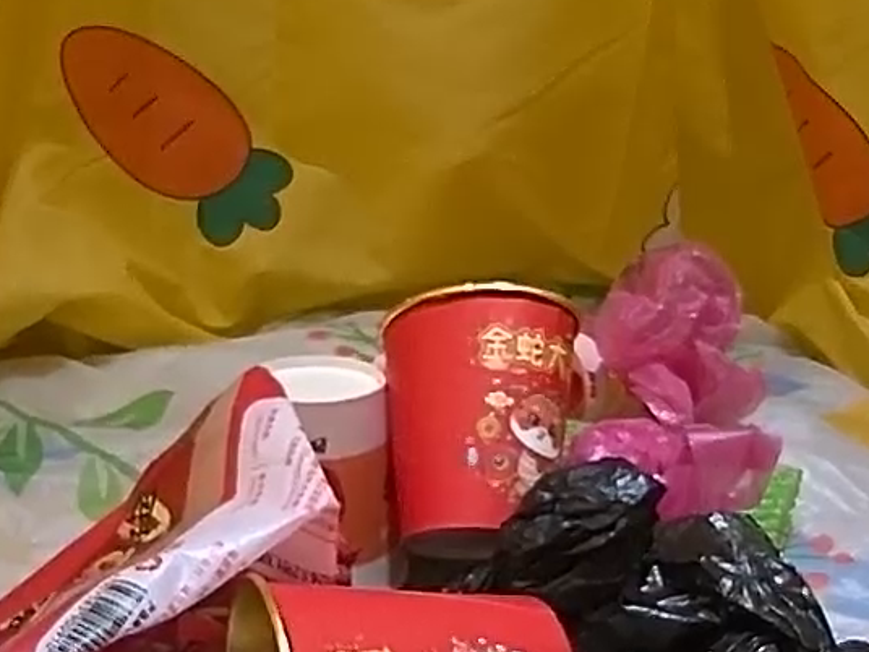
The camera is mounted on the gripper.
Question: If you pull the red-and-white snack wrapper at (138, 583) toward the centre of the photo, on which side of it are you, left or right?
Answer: Right.

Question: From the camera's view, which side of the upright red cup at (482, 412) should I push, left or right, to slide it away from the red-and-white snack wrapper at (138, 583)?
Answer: Left.

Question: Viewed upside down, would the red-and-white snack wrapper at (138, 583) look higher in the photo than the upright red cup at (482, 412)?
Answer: Yes.

